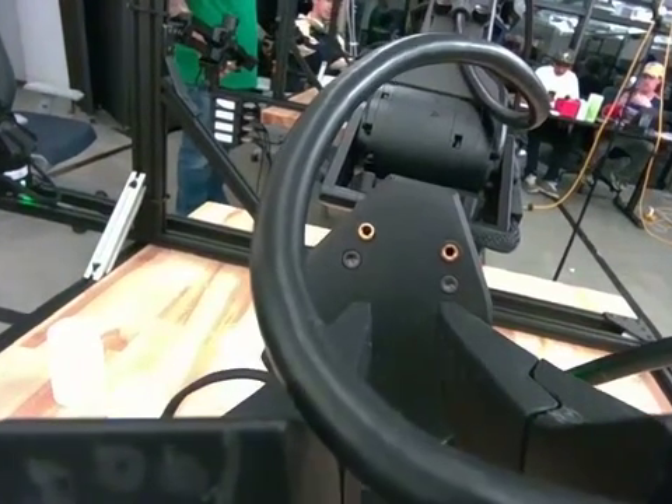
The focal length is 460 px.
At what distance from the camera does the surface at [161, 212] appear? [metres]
About 0.665 metres.
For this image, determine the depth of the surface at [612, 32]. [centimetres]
About 365.7 centimetres.
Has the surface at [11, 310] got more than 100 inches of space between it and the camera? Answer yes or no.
No.
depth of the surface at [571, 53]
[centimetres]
About 369.1 centimetres.
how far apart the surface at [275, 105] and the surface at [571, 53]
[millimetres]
About 3180 millimetres.
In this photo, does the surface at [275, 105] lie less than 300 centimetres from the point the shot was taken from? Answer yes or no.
Yes.
